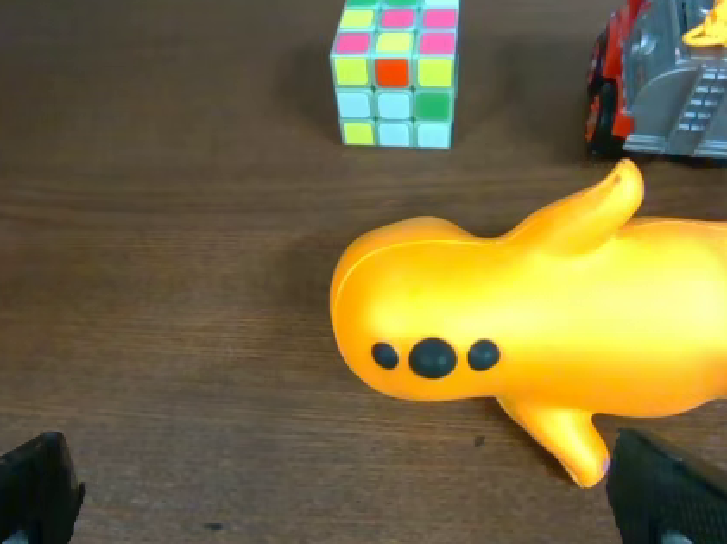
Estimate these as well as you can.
The colour cube at pixel x=398, y=68 sits, compared with the toy truck at pixel x=684, y=57, to the left in the photo.
Carrying the colour cube at pixel x=398, y=68 to the yellow toy animal at pixel x=572, y=320 means a horizontal move to the right in the frame.
Sliding the colour cube at pixel x=398, y=68 over to the yellow toy animal at pixel x=572, y=320 would move it in the image in this vertical direction: down.
the colour cube at pixel x=398, y=68 is the destination; in depth from the camera, the yellow toy animal at pixel x=572, y=320 goes farther
